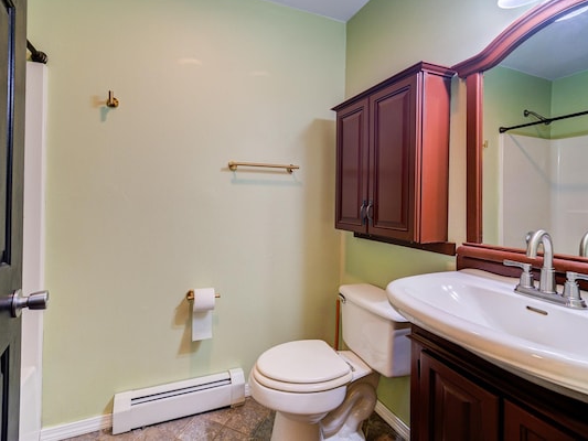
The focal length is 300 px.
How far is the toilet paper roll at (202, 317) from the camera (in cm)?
168.7
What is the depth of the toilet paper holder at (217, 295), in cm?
170.8
